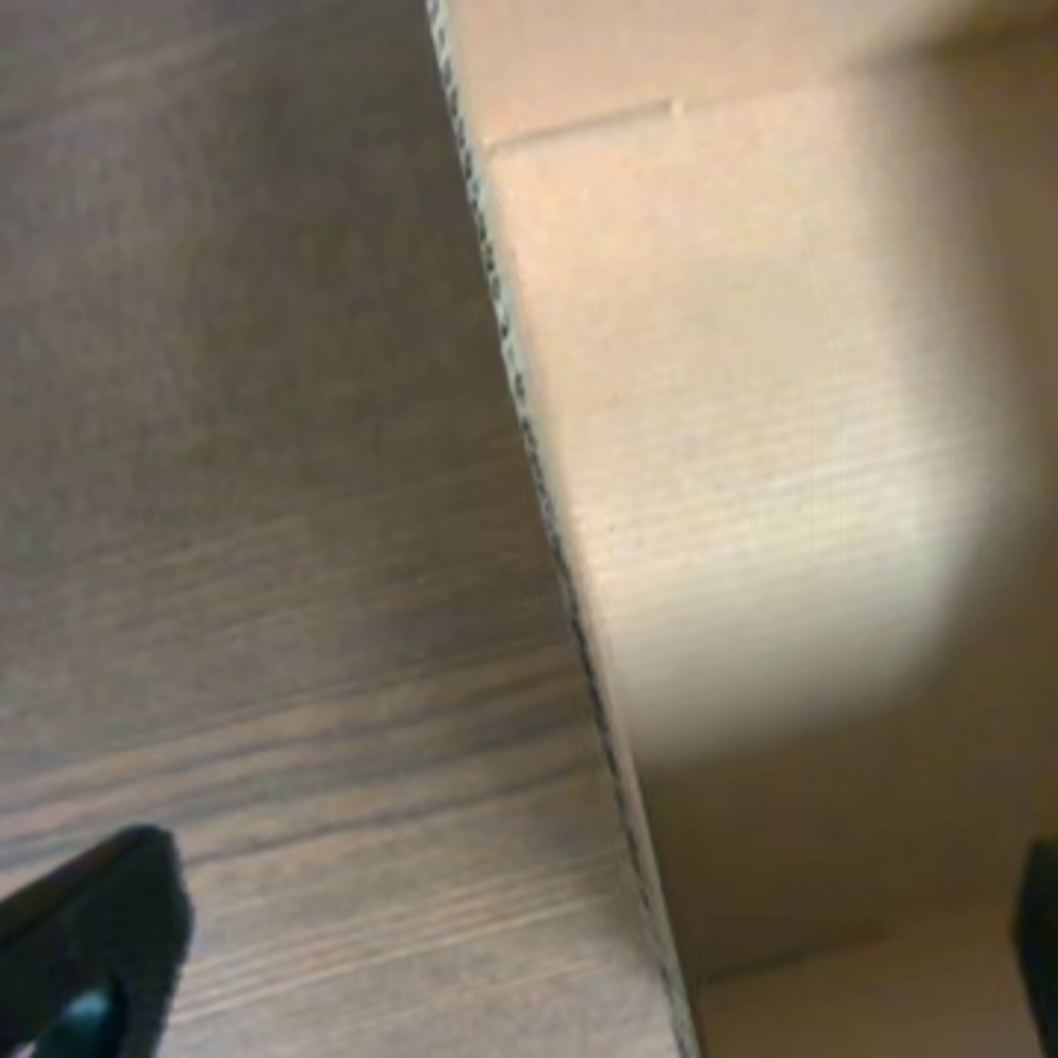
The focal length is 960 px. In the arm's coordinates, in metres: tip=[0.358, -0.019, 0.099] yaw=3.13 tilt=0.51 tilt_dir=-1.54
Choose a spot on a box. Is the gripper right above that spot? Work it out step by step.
Box: at (1030, 316)
Spot straight below the gripper: (615, 730)
Gap right in the image: about 0.090 m
Gap up in the image: about 0.090 m
Image right, in the arm's axes = (cos(yaw), sin(yaw)) = (cos(3.13), sin(3.13)) = (-1.000, 0.012)
Image up, in the arm's axes = (-sin(yaw), cos(yaw)) = (-0.012, -1.000)
Move = gap right * image right + gap up * image up = 0.090 * (-1.000, 0.012) + 0.090 * (-0.012, -1.000) = (-0.091, -0.089) m
Target = tip + move = (0.358, -0.019) + (-0.091, -0.089) = (0.267, -0.108) m
Distance to move = sqrt((-0.091)^2 + (-0.089)^2) = 0.127 m
Lined up (within 0.02 m)? 0.127 >= 0.02, so no
